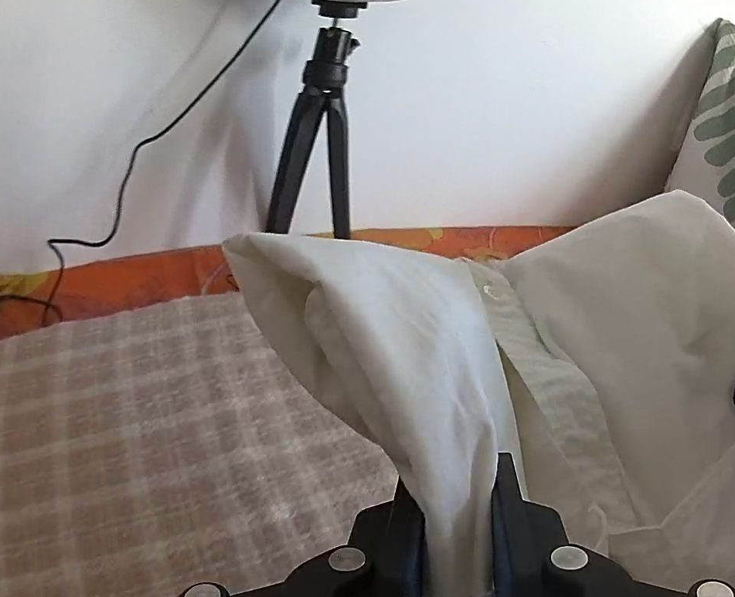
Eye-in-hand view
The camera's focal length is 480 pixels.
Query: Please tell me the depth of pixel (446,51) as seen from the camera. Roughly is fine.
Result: About 39cm from the camera.
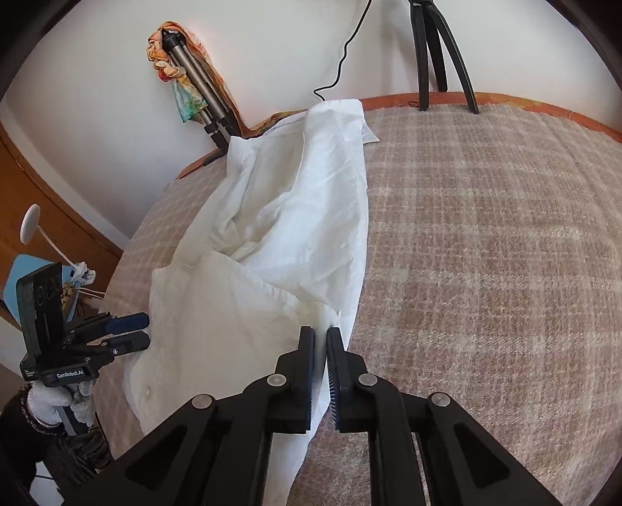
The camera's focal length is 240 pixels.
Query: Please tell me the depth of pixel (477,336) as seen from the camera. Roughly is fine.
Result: About 10cm from the camera.
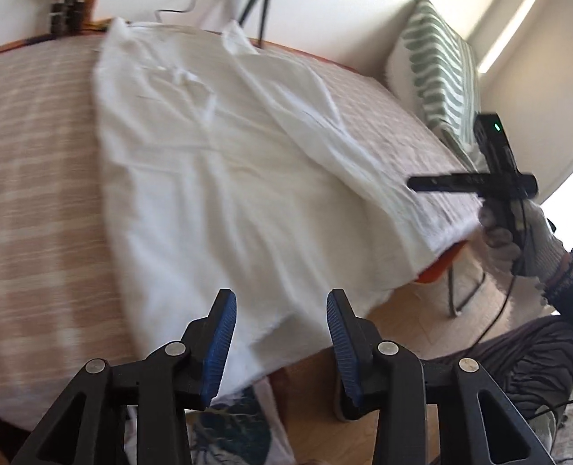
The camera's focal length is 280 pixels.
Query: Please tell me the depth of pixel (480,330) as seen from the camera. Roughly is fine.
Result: About 93cm from the camera.
